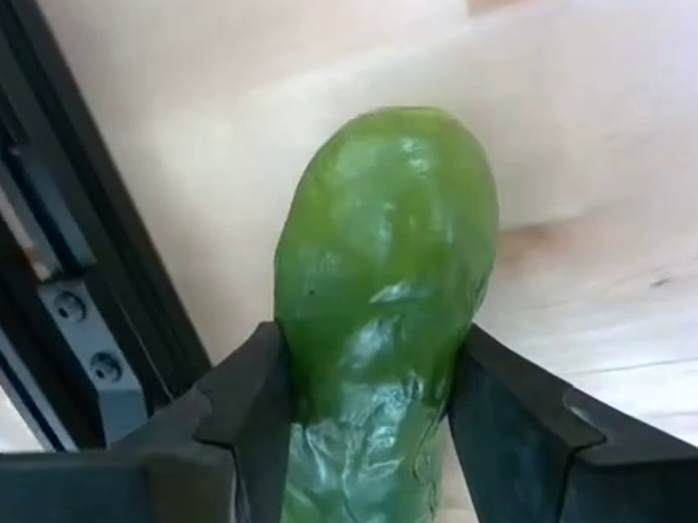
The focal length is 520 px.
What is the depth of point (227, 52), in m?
0.120
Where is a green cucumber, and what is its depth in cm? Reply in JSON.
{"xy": [385, 247], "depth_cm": 8.2}
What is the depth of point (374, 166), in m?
0.083
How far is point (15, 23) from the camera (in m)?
0.117
